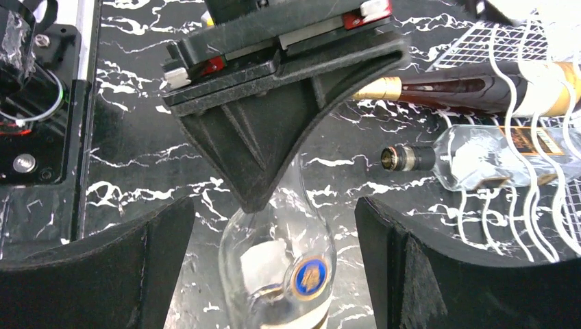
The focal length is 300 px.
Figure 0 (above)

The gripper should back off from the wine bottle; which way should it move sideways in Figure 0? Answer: left
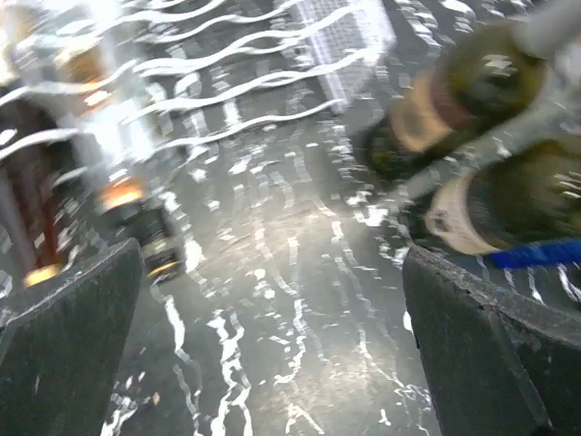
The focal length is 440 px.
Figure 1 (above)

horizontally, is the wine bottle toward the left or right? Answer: right
